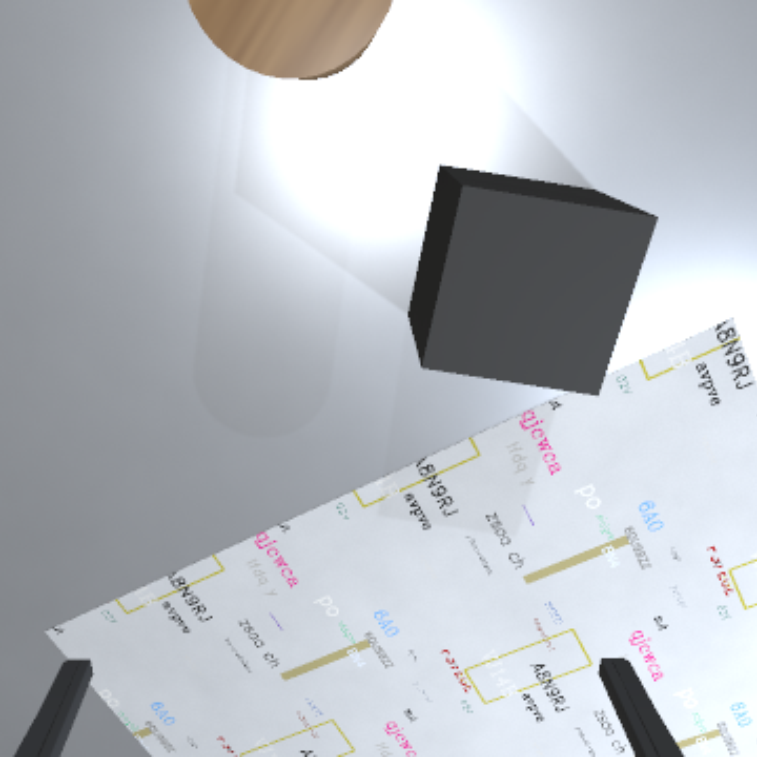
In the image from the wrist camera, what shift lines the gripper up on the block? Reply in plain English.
Aiming the tool tip at the block without moving forward requires 0.048 m to the right and 0.059 m up.

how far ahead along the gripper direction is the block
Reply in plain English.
Looking down the gripper's axis, the fingertips are behind the block by 0.077 m.

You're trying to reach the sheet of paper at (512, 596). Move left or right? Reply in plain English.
To center on the sheet of paper, the arm must translate right.

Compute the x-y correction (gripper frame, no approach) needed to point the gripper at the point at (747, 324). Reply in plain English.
To line the gripper up with the point at (747, 324), it should move 0.139 m to the right and 0.031 m up.

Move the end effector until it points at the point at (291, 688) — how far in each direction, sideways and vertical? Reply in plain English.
The planar move that aligns the end effector with the point at (291, 688) is 0.019 m to the left and 0.139 m down.

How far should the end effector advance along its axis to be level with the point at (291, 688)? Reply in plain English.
The approach depth from the fingertips to the point at (291, 688) is about 0.129 m.

